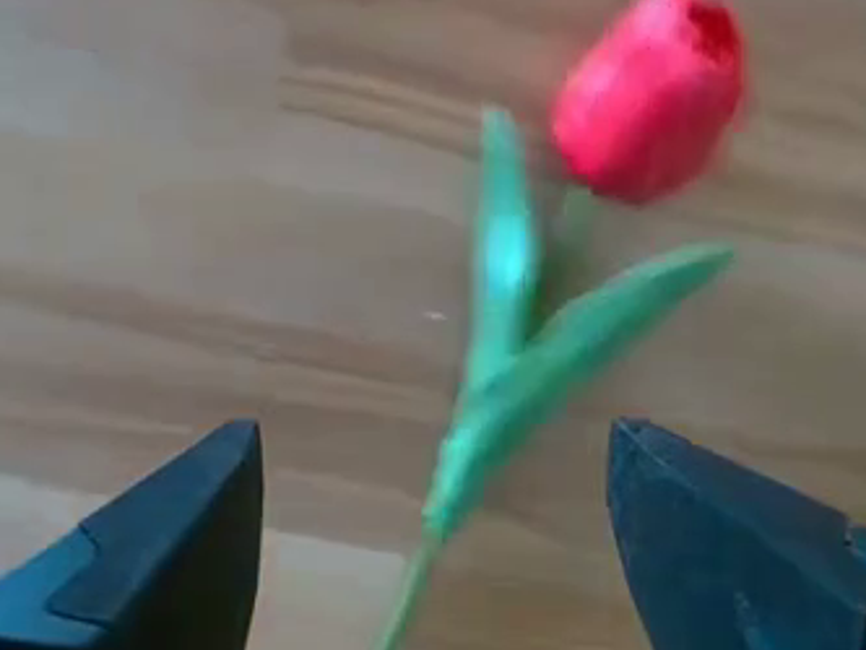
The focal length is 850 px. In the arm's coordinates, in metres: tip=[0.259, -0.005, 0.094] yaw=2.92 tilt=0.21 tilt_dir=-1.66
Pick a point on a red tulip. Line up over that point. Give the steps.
Red tulip: at (656, 87)
Going straight down, the gripper lands at: (429, 320)
Gap right in the image ≈ 0.044 m
Gap up in the image ≈ 0.053 m
Image right, in the arm's axes = (cos(yaw), sin(yaw)) = (cos(2.92), sin(2.92)) = (-0.976, 0.220)
Image up, in the arm's axes = (-sin(yaw), cos(yaw)) = (-0.220, -0.976)
Move = gap right * image right + gap up * image up = 0.044 * (-0.976, 0.220) + 0.053 * (-0.220, -0.976) = (-0.055, -0.042) m
Goal = tip + move = (0.259, -0.005) + (-0.055, -0.042) = (0.204, -0.047) m
Distance to move = sqrt((-0.055)^2 + (-0.042)^2) = 0.069 m
Lined up before moving (within 0.02 m)? 0.069 >= 0.02, so no
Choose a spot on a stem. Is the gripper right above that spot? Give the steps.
Stem: at (425, 555)
Going straight down, the gripper lands at: (429, 320)
Gap right in the image ≈ 0.000 m
Gap up in the image ≈ -0.063 m
Image right, in the arm's axes = (cos(yaw), sin(yaw)) = (cos(2.92), sin(2.92)) = (-0.976, 0.220)
Image up, in the arm's axes = (-sin(yaw), cos(yaw)) = (-0.220, -0.976)
Move = gap right * image right + gap up * image up = 0.000 * (-0.976, 0.220) + (-0.063) * (-0.220, -0.976) = (0.014, 0.061) m
Goal = tip + move = (0.259, -0.005) + (0.014, 0.061) = (0.273, 0.056) m
Distance to move = sqrt(0.014^2 + 0.061^2) = 0.063 m
Lined up (within 0.02 m)? 0.063 >= 0.02, so no
